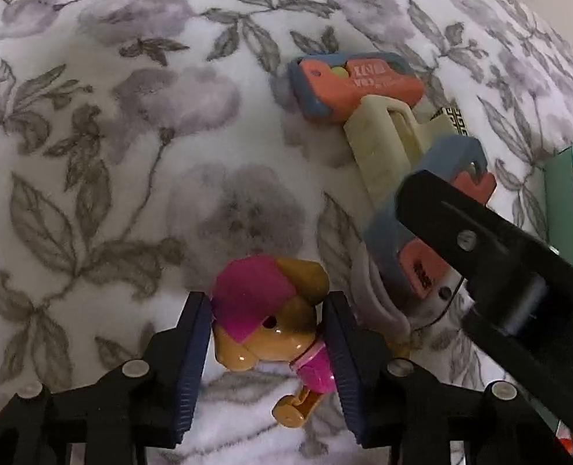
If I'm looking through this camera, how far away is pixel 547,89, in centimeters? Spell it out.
twenty-five centimetres
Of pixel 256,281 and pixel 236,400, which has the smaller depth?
pixel 256,281
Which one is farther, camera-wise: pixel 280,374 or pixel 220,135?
pixel 220,135
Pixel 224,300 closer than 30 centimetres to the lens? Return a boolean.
true
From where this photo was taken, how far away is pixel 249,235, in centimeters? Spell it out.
sixteen centimetres
